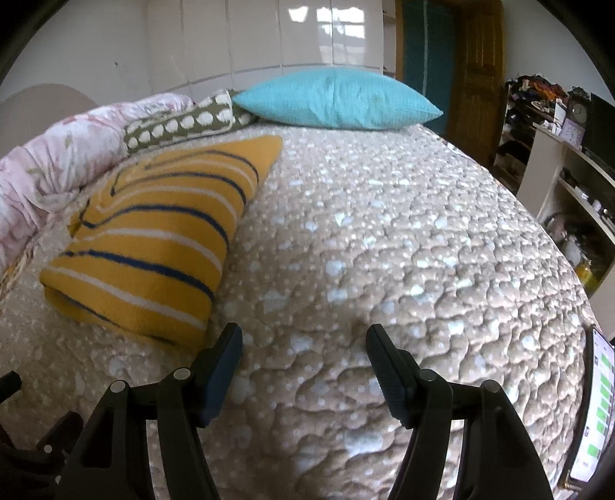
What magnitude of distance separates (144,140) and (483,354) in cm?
78.0

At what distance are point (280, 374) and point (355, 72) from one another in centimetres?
58.2

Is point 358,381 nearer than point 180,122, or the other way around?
point 358,381

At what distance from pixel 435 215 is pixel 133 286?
25.7 cm

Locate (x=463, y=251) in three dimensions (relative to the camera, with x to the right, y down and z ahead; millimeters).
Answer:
(138, -12, 170)

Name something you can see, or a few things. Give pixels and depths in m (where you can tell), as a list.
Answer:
- phone (596,404)
- turquoise pillow (335,99): 0.383 m

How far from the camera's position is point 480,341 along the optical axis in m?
0.114

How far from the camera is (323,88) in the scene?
38.0 cm

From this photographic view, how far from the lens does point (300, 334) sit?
0.131m

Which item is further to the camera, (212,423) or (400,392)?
(212,423)

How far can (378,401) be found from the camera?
10.1 cm

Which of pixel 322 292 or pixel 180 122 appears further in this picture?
pixel 180 122

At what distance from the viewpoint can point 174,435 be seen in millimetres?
43

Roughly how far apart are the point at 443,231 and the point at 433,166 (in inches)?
6.96

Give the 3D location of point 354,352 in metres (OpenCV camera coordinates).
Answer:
(0.028, 0.048, 0.122)

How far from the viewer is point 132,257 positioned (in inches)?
4.68

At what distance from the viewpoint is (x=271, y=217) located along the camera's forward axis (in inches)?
8.52

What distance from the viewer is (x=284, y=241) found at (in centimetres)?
19.0
